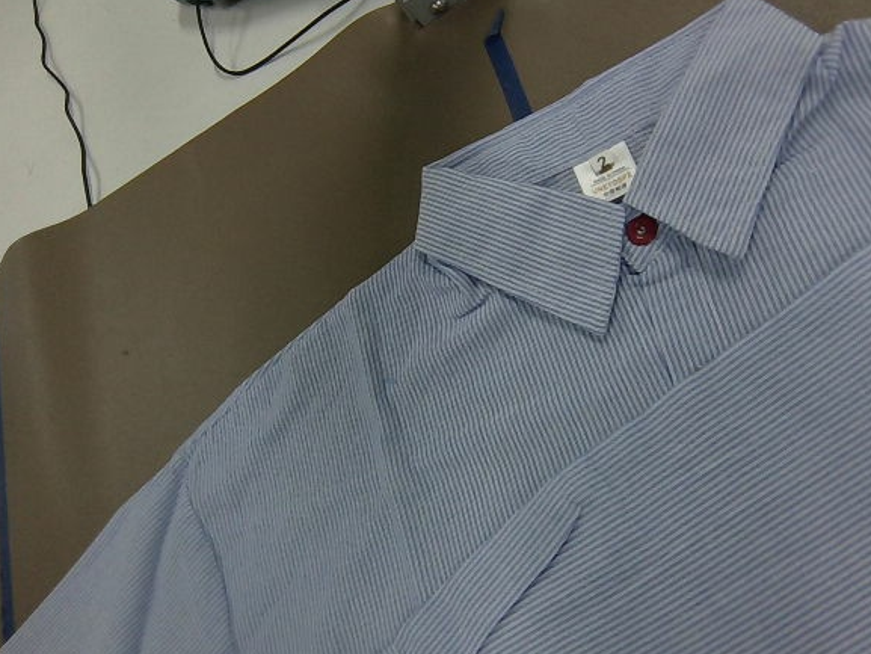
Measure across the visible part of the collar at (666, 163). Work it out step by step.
Actual size ≈ 15.8 cm
Endpoints: (473, 274), (802, 86)
Apparent size = √((802 − 473)² + (274 − 86)²) = 379 px
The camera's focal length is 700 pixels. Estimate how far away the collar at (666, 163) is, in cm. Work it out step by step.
Depth = focal length × actual size / apparent size = 700 × 15.8 / 379 = 29.2 cm
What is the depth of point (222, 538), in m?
0.363
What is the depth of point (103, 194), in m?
0.642
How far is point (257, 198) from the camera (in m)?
0.410
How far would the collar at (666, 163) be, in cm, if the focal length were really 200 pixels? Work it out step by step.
Depth = focal length × actual size / apparent size = 200 × 15.8 / 379 = 8.3 cm
